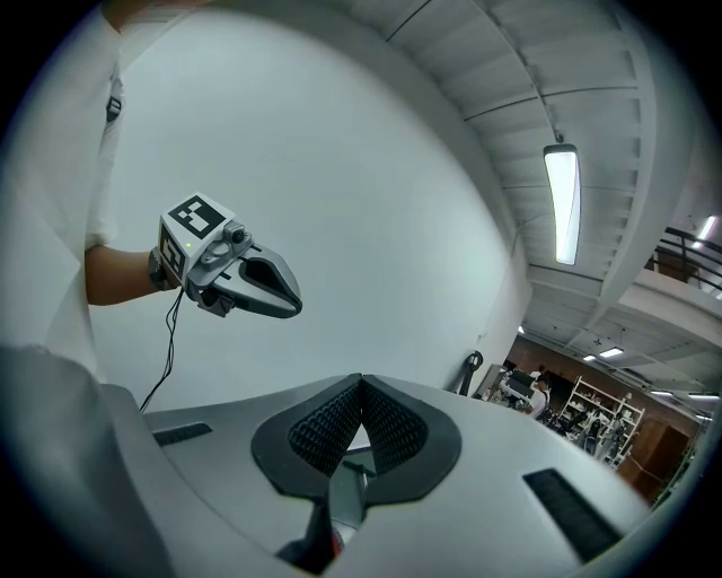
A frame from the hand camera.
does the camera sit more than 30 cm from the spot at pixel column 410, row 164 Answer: yes
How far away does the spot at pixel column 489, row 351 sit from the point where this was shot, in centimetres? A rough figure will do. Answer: 171 cm
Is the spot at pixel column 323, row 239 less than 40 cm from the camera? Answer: no
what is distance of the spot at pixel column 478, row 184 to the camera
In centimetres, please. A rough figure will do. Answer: 92 cm
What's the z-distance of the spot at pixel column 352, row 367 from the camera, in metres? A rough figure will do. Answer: 0.80 m
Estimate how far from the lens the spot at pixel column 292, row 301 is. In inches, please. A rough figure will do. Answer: 8 in
